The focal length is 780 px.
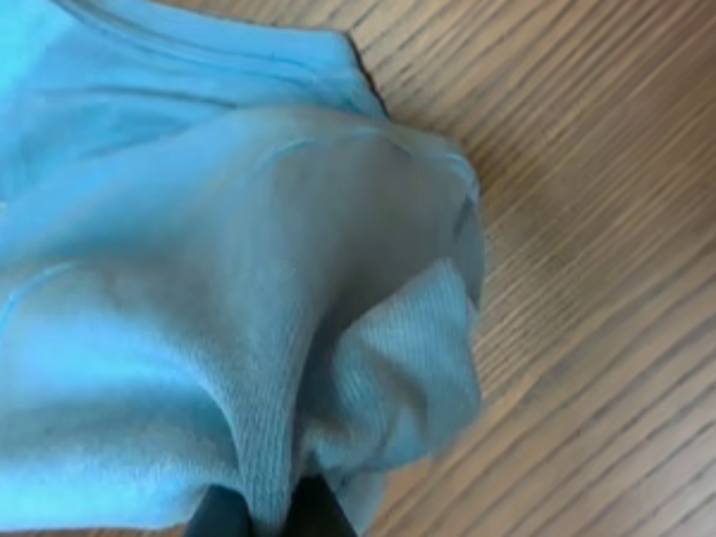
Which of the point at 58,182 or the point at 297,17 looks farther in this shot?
the point at 58,182

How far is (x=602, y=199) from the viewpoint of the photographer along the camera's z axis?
0.990 ft

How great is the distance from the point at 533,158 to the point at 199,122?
0.134 m

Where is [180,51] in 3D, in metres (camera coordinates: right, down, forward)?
(-0.074, -0.090, 0.310)

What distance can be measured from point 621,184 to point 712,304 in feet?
0.181

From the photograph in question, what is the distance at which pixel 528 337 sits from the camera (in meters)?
0.318

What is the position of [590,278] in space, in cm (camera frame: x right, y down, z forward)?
(8.8, 0.3, 30.9)

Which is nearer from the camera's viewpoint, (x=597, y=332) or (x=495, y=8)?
(x=495, y=8)

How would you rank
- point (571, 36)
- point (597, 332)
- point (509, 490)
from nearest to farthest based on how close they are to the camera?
point (571, 36), point (597, 332), point (509, 490)

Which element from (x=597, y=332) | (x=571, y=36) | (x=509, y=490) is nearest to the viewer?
(x=571, y=36)

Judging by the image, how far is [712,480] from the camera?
0.318 m

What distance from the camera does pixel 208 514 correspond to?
77mm

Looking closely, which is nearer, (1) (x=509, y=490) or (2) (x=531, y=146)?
(2) (x=531, y=146)

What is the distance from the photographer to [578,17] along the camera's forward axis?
11.38 inches

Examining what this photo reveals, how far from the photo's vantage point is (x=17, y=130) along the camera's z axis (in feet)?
1.072

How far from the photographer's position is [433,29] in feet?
0.979

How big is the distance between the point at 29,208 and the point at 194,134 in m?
0.087

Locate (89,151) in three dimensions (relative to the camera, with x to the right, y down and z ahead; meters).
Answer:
(-0.118, -0.051, 0.326)

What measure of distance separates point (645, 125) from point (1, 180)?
27.0 centimetres

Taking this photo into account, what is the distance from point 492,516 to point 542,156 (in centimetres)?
15.1

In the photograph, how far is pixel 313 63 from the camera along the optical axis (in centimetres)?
30.5

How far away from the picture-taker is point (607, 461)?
12.74 inches

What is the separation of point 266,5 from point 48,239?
5.38 inches
